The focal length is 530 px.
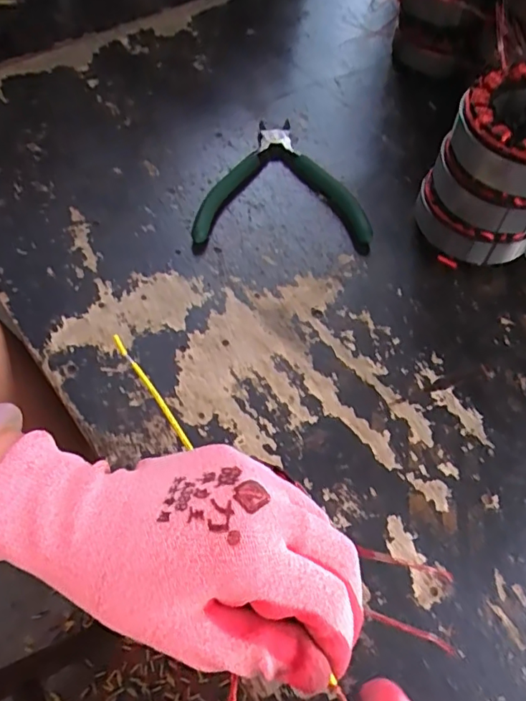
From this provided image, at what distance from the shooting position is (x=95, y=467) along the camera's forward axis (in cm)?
23.3

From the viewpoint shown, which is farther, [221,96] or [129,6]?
[129,6]

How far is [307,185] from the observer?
1.414 feet

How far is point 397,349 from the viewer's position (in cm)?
35.2

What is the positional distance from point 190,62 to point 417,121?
22.1cm

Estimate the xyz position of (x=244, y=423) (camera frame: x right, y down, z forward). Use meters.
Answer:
(-0.011, 0.044, 0.319)

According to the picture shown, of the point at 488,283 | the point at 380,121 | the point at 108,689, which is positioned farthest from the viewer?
the point at 108,689

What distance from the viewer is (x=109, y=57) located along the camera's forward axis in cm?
51.8

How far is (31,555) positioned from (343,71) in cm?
49.6

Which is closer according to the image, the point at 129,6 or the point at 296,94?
the point at 296,94

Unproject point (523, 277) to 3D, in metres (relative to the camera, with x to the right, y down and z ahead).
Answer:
(0.191, -0.053, 0.388)

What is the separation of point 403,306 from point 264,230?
0.389ft

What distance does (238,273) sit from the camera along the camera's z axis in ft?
1.25

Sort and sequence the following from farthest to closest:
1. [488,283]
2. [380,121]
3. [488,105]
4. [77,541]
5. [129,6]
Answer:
[129,6], [380,121], [488,283], [488,105], [77,541]

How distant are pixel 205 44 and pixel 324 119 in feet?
0.50

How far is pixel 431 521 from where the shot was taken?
0.29 meters

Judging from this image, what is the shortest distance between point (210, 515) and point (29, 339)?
0.21 m

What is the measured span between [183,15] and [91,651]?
0.80 meters

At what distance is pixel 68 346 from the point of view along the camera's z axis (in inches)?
13.48

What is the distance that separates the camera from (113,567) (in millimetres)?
195

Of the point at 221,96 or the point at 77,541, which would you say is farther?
the point at 221,96

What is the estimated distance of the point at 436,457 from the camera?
31.1 cm

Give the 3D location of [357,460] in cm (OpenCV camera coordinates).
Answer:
(5.5, 6.4, 30.9)
